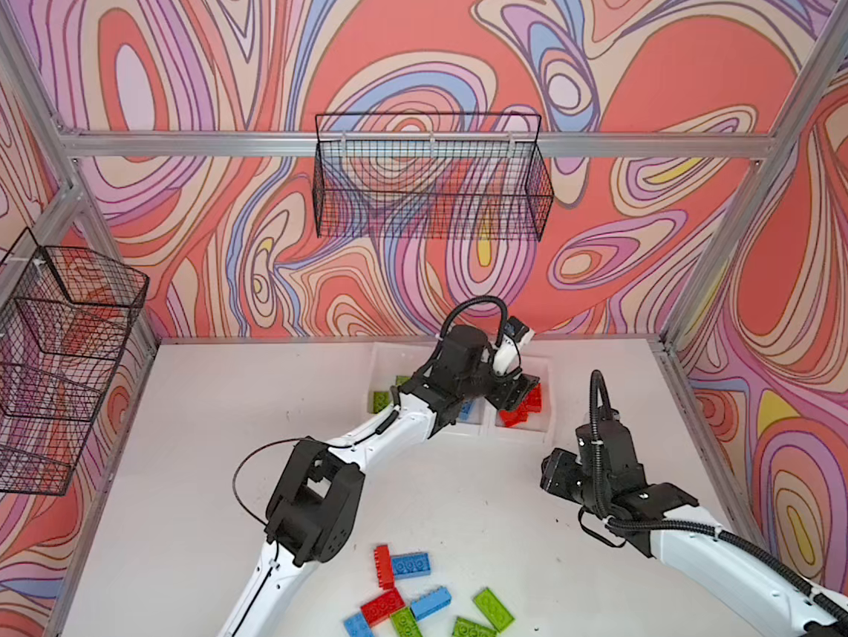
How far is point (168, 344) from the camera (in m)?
1.266
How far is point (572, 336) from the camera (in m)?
1.295
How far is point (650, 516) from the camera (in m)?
0.597
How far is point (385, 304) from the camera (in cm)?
122.0
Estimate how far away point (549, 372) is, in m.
1.089
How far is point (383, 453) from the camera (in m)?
0.685
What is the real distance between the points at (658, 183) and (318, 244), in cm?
65.7
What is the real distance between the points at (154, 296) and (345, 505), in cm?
80.6
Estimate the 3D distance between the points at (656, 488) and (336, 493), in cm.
37.8
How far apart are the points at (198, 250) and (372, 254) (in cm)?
35.2
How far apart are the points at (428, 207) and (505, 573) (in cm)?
68.2
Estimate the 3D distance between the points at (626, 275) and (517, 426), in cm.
42.3
